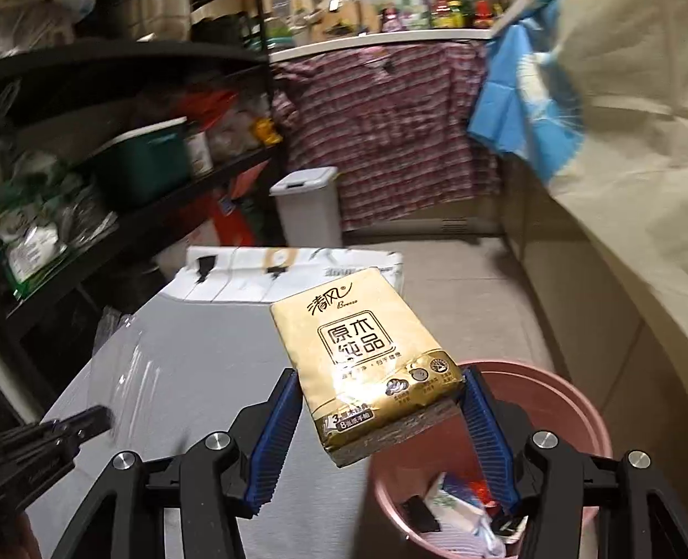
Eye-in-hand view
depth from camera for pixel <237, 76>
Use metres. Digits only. 1.115
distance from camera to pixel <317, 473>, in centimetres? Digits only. 24.6
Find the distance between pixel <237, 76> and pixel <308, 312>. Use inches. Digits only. 52.5
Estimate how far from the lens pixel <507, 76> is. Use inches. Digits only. 25.8
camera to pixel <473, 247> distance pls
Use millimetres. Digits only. 1232
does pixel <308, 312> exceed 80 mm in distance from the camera Yes
